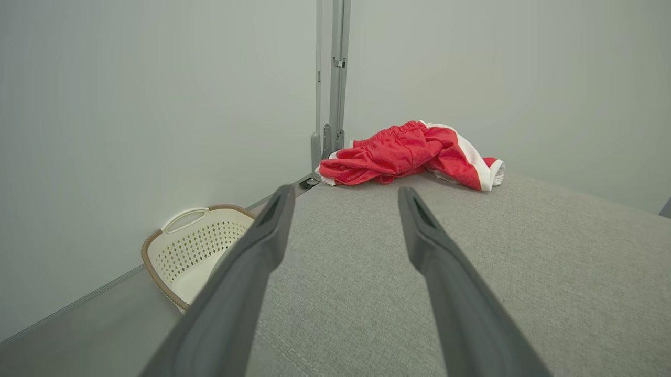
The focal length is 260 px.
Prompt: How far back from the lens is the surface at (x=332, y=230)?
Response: About 32.6 centimeters

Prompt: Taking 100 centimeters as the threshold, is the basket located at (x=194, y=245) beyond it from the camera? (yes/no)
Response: No

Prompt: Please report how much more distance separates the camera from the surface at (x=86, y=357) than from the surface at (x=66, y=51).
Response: About 7.6 centimeters

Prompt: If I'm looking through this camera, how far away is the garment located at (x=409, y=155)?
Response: About 38.2 centimeters

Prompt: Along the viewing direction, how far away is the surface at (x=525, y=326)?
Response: About 21.5 centimeters

